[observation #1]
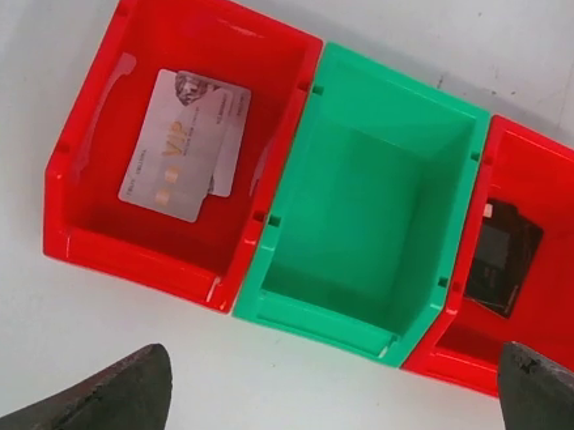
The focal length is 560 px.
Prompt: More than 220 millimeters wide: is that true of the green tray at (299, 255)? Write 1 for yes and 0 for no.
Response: 0

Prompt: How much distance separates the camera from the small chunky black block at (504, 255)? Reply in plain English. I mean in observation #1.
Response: That's 451 millimeters.

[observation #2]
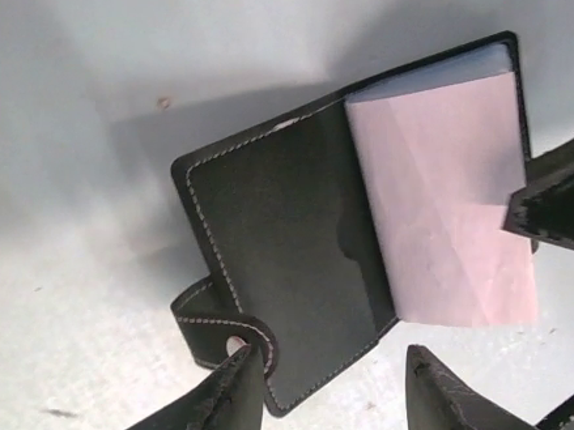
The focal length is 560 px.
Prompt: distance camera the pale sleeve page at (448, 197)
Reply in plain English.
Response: Maybe 205 millimeters.

